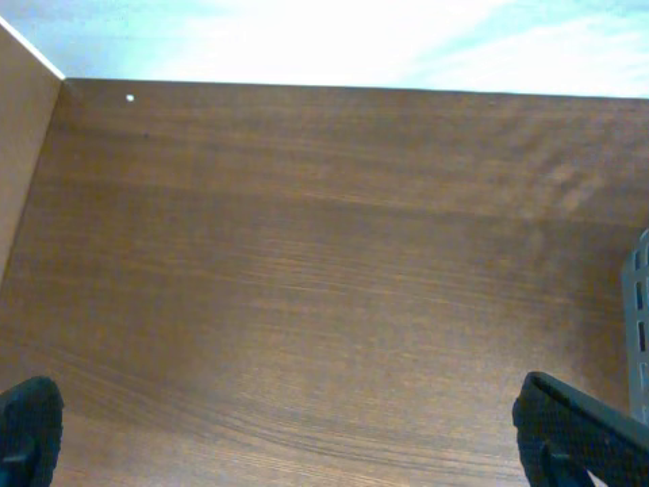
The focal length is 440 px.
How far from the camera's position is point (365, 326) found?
470 millimetres

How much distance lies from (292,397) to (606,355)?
1.033 feet

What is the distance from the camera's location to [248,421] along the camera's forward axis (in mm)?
456

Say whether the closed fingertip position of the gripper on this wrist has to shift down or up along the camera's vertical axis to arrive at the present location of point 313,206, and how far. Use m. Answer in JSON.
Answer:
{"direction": "up", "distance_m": 0.077}

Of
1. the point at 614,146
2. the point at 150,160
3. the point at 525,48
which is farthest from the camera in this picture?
the point at 150,160

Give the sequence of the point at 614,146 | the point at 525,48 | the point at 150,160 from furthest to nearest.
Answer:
the point at 150,160 > the point at 614,146 > the point at 525,48

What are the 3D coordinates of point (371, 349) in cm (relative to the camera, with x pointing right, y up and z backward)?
(4.8, -11.1, -46.3)

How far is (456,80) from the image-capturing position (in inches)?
20.12

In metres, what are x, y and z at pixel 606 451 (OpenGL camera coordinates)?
(0.045, -0.033, -0.071)

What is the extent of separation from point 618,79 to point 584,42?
3.17 inches

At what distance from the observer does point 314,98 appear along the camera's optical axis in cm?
54.7

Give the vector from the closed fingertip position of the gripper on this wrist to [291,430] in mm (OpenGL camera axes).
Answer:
(-29, -159, -355)

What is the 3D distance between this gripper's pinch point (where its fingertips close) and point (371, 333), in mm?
381

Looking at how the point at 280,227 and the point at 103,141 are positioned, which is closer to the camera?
the point at 280,227

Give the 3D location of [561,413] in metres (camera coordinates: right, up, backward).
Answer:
(0.041, -0.030, -0.078)

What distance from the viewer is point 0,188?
51.8cm

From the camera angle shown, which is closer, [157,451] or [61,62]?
[157,451]

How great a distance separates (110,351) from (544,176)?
0.526m

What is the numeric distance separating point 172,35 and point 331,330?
376 millimetres

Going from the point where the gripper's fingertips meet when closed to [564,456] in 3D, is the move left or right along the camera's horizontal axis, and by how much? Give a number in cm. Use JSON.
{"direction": "right", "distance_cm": 4.6}

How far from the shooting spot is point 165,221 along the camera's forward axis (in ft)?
1.722

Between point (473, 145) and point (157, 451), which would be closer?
point (157, 451)

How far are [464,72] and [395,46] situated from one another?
0.087 metres

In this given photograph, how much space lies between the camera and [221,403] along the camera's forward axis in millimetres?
464

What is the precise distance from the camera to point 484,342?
45.4 cm

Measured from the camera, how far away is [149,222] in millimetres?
527

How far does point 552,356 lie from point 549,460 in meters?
0.409
